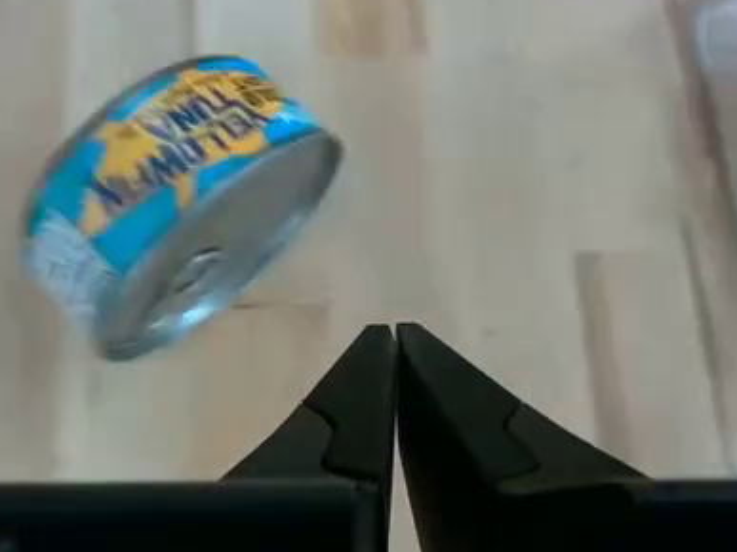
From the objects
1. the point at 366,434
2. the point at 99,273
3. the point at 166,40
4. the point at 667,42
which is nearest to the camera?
the point at 366,434

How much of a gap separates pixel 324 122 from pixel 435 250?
0.061 metres

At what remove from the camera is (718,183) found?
23.5 centimetres

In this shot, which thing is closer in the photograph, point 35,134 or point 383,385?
point 383,385

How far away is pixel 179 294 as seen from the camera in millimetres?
165

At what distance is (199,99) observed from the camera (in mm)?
137

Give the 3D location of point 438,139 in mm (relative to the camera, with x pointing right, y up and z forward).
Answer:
(26, 50, 227)

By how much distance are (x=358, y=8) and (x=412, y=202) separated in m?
0.079

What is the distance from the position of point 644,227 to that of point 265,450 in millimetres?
203

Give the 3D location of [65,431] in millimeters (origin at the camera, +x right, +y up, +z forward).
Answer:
(-98, -50, 197)

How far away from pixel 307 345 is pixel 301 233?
0.039 m

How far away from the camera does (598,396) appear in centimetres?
21.6

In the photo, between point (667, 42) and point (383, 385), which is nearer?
point (383, 385)

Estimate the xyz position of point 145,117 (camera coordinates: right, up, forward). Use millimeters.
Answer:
(-49, 35, 133)

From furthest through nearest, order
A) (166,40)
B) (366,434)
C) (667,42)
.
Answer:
(667,42) → (166,40) → (366,434)

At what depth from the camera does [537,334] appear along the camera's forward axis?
0.715 ft

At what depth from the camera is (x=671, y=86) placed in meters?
0.241

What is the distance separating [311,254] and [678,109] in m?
0.152

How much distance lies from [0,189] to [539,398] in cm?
19.9

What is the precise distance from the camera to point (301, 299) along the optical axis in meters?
0.212

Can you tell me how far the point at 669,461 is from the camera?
8.46 inches

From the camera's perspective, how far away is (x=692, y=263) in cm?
22.8
